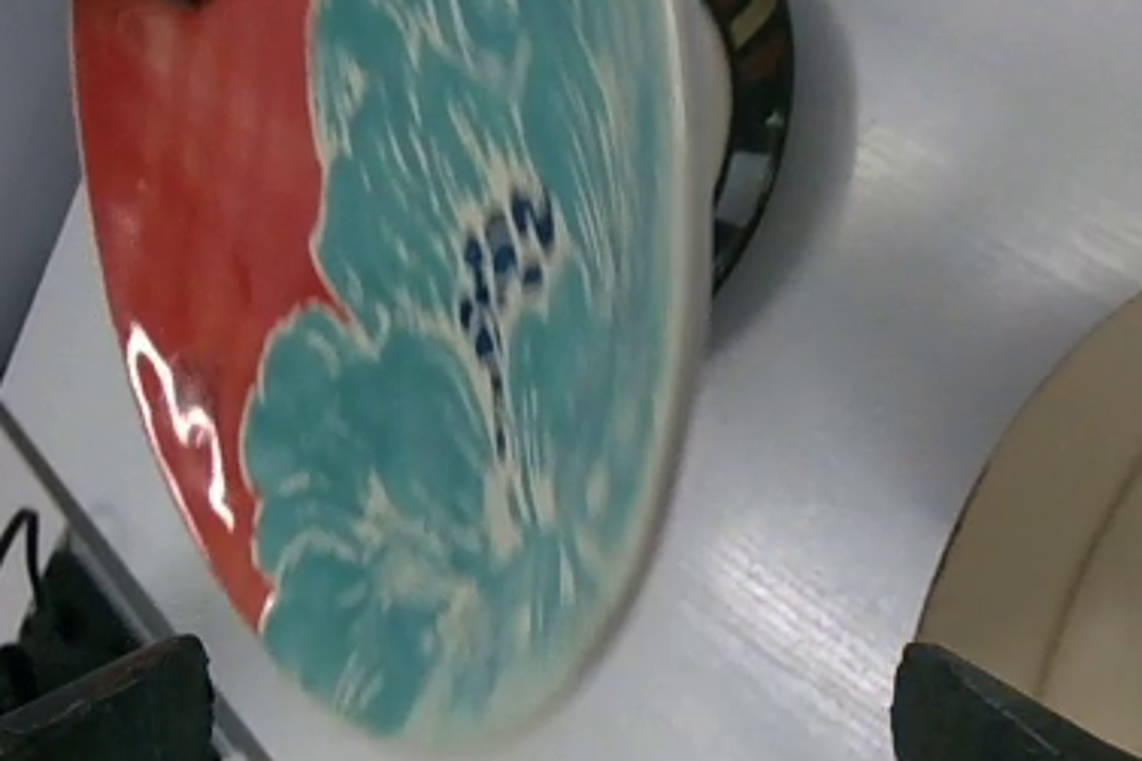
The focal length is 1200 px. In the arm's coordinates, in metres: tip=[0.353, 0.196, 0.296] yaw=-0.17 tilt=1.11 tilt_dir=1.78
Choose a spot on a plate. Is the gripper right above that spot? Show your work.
Plate: pixel (401, 180)
Going straight down, the gripper lands at: (1114, 653)
Gap right in the picture ~ -0.057 m
Gap up in the picture ~ 0.087 m
Picture right, in the arm's axes = (cos(yaw), sin(yaw)) = (cos(-0.17), sin(-0.17)) = (0.986, -0.169)
Picture up, in the arm's axes = (-sin(yaw), cos(yaw)) = (0.169, 0.986)
Move = gap right * picture right + gap up * picture up = -0.057 * (0.986, -0.169) + 0.087 * (0.169, 0.986) = (-0.041, 0.095) m
New position = tip + move = (0.353, 0.196) + (-0.041, 0.095) = (0.312, 0.291) m
Distance to move = sqrt((-0.041)**2 + 0.095**2) = 0.103 m
Lined up (within 0.02 m)? 0.103 >= 0.02, so no
